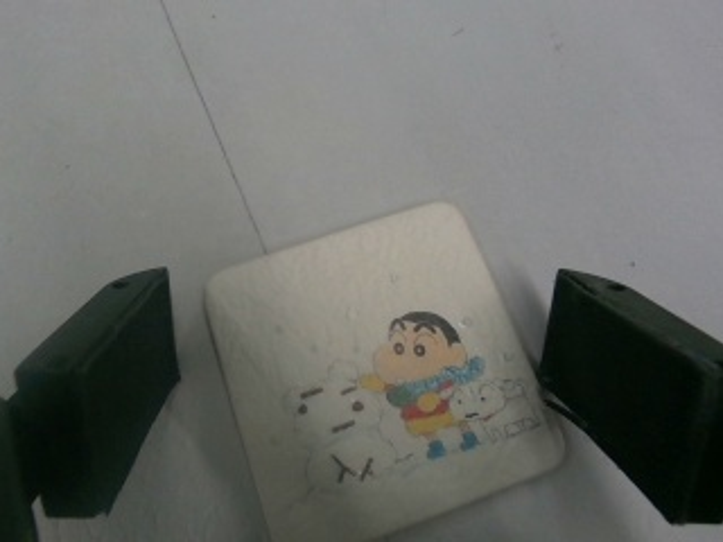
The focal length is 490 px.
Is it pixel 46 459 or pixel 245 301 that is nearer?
pixel 46 459

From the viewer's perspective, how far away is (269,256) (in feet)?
0.331

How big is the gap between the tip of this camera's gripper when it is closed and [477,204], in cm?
3.5

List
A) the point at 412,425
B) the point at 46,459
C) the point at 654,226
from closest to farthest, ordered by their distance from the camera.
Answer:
the point at 46,459, the point at 412,425, the point at 654,226

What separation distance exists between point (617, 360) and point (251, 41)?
10.5 cm

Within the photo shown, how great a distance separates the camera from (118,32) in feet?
0.387

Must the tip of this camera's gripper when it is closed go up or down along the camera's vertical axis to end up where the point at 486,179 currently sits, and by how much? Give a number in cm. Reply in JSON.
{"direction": "up", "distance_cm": 2.7}

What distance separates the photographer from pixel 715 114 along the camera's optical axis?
124mm

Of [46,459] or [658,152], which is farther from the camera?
[658,152]

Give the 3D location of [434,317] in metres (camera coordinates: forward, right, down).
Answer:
(0.100, 0.014, 0.009)

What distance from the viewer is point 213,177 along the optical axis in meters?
0.110

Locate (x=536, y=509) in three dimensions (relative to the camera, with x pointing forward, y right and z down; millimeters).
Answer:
(99, 34, 46)

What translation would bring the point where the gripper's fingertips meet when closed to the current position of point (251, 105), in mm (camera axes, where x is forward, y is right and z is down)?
(3, -24, -46)

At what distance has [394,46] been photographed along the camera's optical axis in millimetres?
123

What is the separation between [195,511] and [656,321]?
0.085 meters

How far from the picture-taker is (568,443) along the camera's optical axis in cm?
10.1

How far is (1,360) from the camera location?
9.7cm

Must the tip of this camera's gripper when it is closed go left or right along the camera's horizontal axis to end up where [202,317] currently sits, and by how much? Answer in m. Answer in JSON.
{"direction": "left", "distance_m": 0.032}

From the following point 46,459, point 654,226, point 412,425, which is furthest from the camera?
point 654,226

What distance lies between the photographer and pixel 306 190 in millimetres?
111

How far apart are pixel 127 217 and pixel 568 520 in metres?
0.111

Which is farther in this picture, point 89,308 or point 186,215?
point 186,215

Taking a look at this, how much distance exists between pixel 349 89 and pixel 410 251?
0.147 ft

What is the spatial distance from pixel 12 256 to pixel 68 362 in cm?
6.3

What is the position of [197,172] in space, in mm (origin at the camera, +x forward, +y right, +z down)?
(110, -38, -23)

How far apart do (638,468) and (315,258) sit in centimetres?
6.4

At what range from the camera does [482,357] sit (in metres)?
0.099
